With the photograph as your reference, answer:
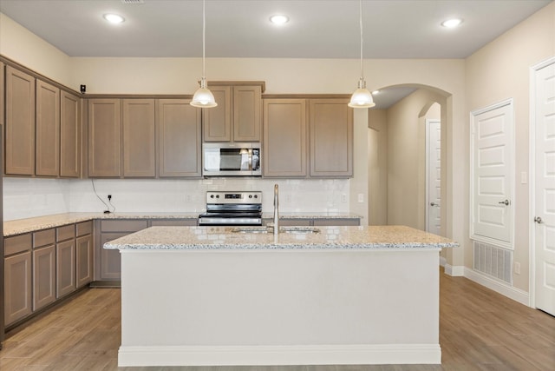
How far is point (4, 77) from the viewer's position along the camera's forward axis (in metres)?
3.19

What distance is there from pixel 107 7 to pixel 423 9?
2.99 m

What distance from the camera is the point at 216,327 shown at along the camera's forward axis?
2.48 metres

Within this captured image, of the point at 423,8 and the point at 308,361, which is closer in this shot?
the point at 308,361

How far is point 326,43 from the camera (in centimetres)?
432

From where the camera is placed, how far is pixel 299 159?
179 inches

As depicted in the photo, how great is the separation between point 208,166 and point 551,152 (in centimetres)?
355

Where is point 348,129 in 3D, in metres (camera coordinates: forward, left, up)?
(4.55, -0.88, 0.70)

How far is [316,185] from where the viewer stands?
4.90 meters

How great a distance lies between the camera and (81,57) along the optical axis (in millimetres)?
4816

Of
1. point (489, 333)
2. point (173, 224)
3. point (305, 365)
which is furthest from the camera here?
point (173, 224)

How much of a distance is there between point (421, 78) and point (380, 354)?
149 inches

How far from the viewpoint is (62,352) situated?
2688 mm

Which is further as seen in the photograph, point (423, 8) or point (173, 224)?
point (173, 224)

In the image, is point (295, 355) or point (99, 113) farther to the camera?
point (99, 113)

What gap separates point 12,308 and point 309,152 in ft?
10.9

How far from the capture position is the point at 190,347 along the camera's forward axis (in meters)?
2.48

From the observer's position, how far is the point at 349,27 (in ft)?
12.7

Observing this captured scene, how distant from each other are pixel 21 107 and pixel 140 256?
2.14 m

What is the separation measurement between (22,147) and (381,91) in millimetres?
5272

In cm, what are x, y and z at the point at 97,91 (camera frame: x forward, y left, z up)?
(482, 238, 124)

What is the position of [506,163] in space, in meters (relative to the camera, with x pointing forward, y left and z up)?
(4.00, -2.50, 0.24)

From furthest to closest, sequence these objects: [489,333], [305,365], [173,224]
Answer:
1. [173,224]
2. [489,333]
3. [305,365]
